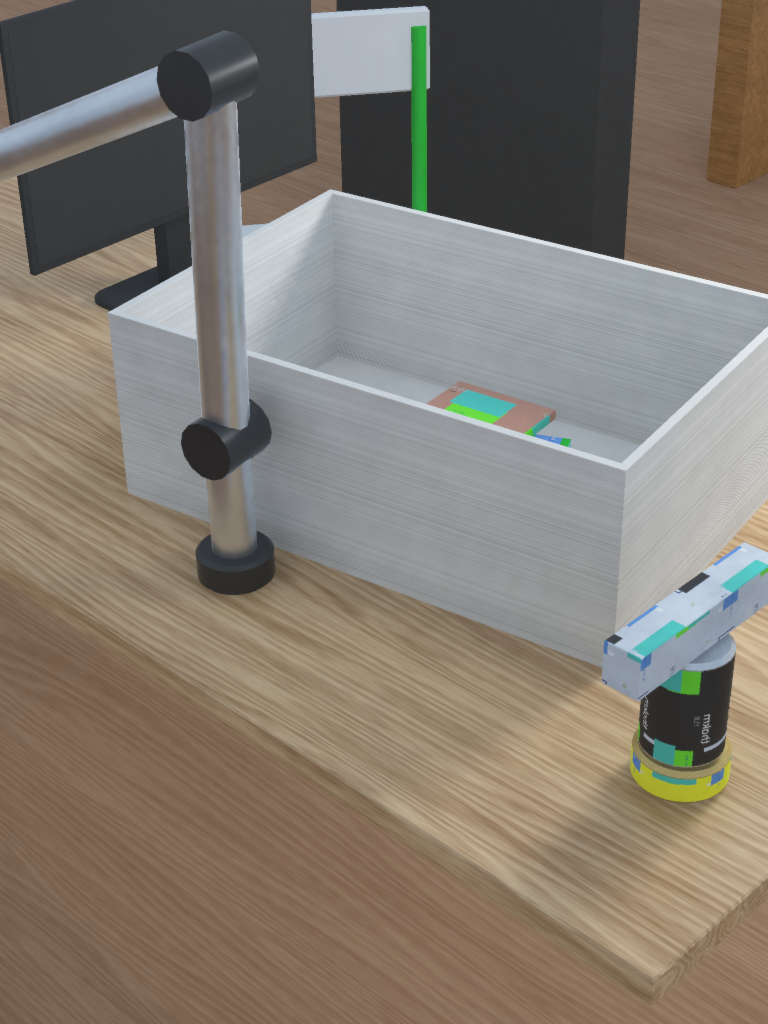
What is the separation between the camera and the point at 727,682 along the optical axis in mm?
1419

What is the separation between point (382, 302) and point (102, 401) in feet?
1.181

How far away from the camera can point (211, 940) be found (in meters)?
2.342

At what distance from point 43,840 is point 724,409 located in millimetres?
1308

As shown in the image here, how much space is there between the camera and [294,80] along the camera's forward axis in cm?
235.7

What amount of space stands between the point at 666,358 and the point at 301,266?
1.487ft

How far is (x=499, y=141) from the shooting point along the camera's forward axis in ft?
12.484

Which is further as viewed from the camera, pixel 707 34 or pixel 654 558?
pixel 707 34

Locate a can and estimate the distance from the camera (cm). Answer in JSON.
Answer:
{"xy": [690, 710], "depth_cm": 141.8}

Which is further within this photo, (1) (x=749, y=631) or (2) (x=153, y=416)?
(2) (x=153, y=416)

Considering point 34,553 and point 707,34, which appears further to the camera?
point 707,34

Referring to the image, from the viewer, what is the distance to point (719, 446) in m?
1.699

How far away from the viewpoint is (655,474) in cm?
157.4

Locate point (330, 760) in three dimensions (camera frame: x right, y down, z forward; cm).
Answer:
(-4.7, 21.9, 152.6)

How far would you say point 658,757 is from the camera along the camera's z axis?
1.456m

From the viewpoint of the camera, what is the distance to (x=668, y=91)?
5.261m

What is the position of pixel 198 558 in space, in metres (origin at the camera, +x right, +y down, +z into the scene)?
(-0.187, 0.047, 1.743)

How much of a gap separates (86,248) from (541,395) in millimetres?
613
